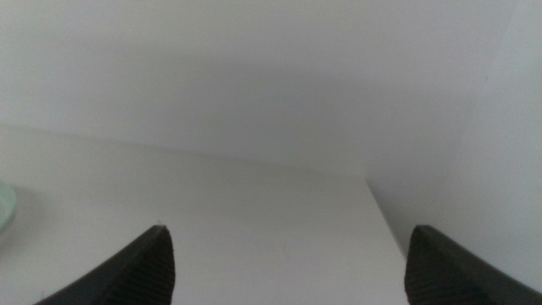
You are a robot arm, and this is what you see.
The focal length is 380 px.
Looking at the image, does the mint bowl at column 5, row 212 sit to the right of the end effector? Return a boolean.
False
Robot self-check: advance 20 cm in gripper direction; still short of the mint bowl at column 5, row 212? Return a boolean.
True
